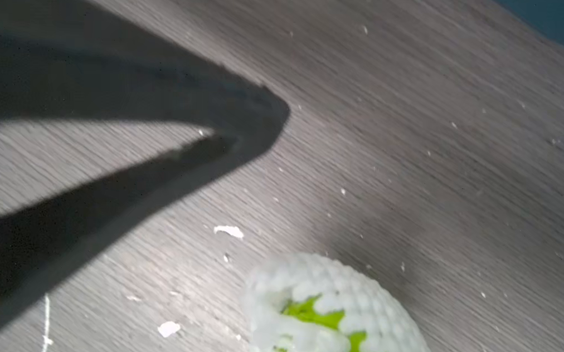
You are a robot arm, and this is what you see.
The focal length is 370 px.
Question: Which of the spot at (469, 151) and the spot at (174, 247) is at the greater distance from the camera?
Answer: the spot at (174, 247)

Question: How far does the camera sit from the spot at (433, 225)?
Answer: 19.0 centimetres

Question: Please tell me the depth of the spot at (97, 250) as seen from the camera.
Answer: 7.9 centimetres

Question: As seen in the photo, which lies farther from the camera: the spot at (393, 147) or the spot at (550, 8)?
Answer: the spot at (393, 147)

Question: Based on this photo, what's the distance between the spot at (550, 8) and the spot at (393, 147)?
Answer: 9.1 centimetres

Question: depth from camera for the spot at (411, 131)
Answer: 19.3 centimetres

